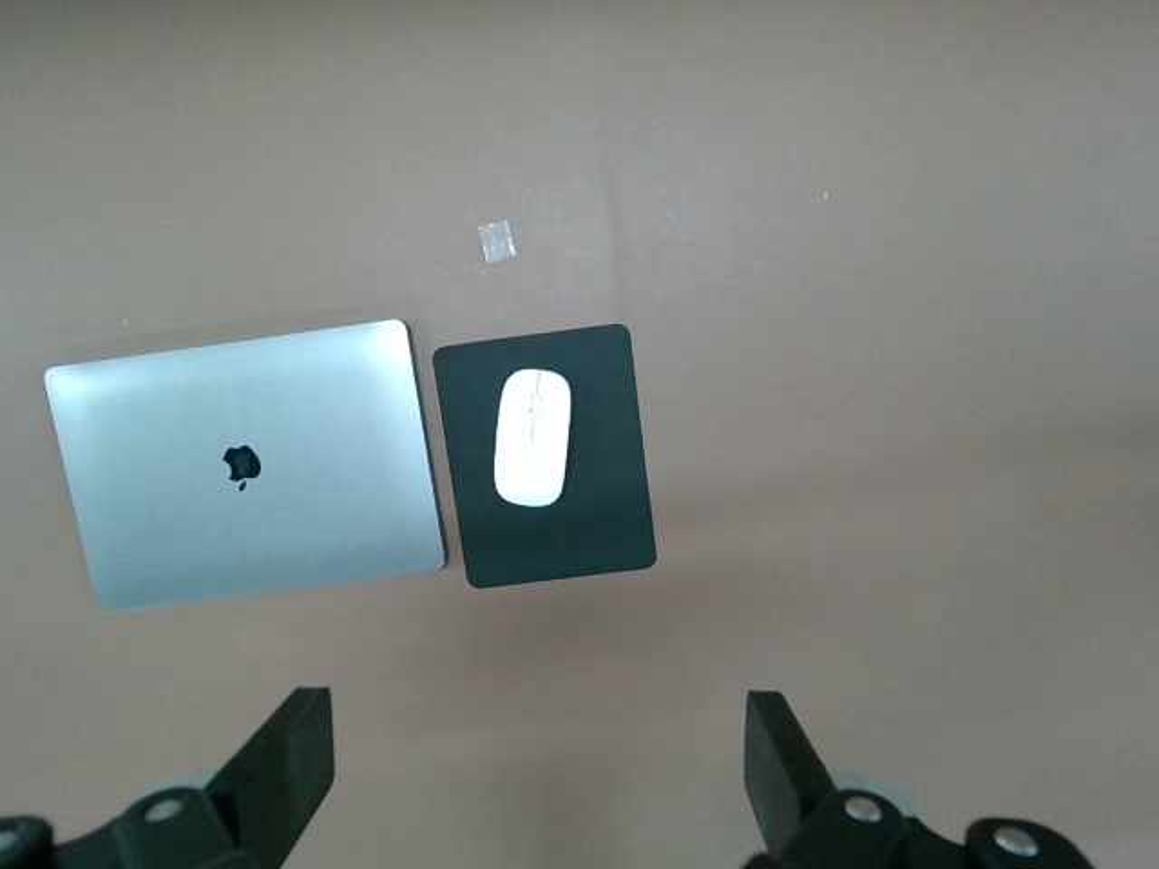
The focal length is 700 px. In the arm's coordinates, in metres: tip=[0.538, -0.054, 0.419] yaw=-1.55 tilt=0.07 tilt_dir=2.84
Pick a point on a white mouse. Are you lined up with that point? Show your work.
White mouse: pixel (533, 426)
Where the gripper would land: (584, 437)
Offset right in the picture: about -0.041 m
Offset up in the picture: about 0.013 m
Picture right, in the arm's axes = (cos(yaw), sin(yaw)) = (cos(-1.55), sin(-1.55)) = (0.021, -1.000)
Picture up, in the arm's axes = (-sin(yaw), cos(yaw)) = (1.000, 0.021)
Move = offset right * picture right + offset up * picture up = -0.041 * (0.021, -1.000) + 0.013 * (1.000, 0.021) = (0.012, 0.041) m
Target = tip + move = (0.538, -0.054) + (0.012, 0.041) = (0.550, -0.013) m
Length of the move = sqrt(0.012^2 + 0.041^2) = 0.043 m
Lined up (within 0.02 m)? 0.043 >= 0.02, so no
